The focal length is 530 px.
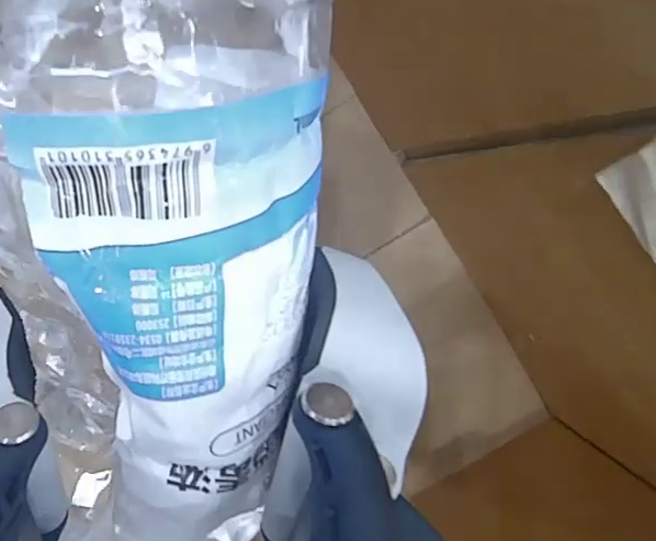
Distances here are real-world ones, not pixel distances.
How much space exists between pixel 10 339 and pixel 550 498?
0.21 meters

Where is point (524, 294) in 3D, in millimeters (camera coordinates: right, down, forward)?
(68, 9, 210)

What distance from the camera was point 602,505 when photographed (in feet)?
0.70

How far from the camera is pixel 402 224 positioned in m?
0.25

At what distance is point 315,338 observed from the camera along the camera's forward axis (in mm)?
97

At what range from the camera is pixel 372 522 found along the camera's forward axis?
0.245ft

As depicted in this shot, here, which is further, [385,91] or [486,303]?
[486,303]

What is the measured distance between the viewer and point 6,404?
0.08 meters

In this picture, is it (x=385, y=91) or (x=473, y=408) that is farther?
(x=473, y=408)

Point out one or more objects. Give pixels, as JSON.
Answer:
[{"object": "smooth film label", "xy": [180, 256]}, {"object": "bottle", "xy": [111, 121]}]

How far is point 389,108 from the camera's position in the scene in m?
0.21

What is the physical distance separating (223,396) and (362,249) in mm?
173

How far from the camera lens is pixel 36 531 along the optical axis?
6.9 centimetres

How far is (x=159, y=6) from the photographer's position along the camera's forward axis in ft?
0.20

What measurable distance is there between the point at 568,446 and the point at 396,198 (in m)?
0.13

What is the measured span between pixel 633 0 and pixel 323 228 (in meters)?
0.17

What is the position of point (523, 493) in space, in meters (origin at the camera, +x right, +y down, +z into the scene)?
(0.077, 0.091, 0.239)
